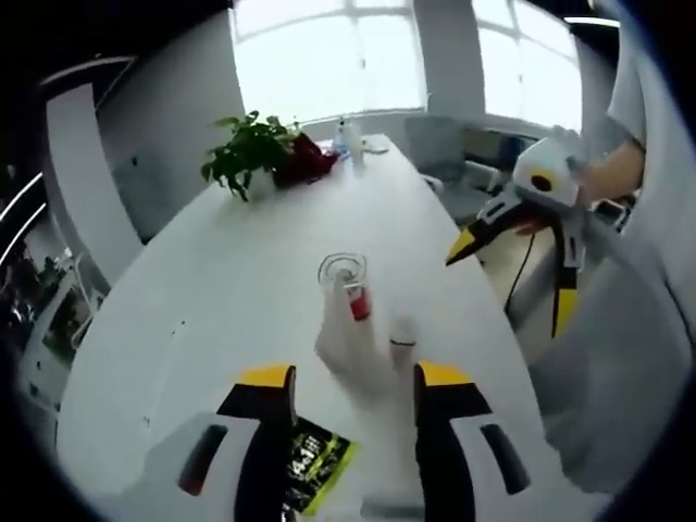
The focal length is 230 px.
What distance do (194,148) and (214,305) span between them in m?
2.468

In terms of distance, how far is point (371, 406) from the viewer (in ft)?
0.791

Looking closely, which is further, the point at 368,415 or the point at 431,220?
the point at 431,220

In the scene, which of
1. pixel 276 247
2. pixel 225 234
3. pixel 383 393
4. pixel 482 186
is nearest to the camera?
pixel 383 393

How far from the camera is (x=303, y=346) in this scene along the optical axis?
320mm

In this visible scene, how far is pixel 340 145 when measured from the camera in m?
1.135

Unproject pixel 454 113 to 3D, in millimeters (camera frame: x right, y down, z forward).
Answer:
(1022, -1495, 1826)

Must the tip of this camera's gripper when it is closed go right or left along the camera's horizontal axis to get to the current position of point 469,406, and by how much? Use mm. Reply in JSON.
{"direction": "right", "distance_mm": 44}

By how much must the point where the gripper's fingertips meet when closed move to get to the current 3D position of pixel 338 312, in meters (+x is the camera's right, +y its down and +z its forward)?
(-0.007, -0.018, 0.019)

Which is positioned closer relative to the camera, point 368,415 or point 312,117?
point 368,415

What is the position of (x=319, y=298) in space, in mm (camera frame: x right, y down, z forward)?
(-59, 64, 392)

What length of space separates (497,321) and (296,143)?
0.911 m

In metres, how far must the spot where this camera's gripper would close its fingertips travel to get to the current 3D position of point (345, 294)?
0.044

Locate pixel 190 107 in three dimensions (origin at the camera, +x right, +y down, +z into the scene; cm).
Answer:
(-172.3, -163.3, 156.5)

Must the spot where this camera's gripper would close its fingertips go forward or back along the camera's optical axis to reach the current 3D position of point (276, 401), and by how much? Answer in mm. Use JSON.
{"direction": "back", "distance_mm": 50}

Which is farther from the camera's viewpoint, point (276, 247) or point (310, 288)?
point (276, 247)

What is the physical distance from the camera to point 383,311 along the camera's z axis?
353 millimetres

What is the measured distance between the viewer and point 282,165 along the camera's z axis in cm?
88.4

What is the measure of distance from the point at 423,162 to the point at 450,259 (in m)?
1.416

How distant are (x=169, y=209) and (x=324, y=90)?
2.371 meters

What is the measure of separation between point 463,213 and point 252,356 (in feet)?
4.170

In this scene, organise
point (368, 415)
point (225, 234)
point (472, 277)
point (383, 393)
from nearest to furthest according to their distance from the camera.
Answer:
point (368, 415) → point (383, 393) → point (472, 277) → point (225, 234)

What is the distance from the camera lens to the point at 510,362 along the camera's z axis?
0.244 meters

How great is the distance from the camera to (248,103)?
173.3 centimetres

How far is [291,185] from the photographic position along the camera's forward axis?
34.51 inches

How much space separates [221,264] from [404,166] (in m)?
0.766

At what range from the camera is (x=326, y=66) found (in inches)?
62.58
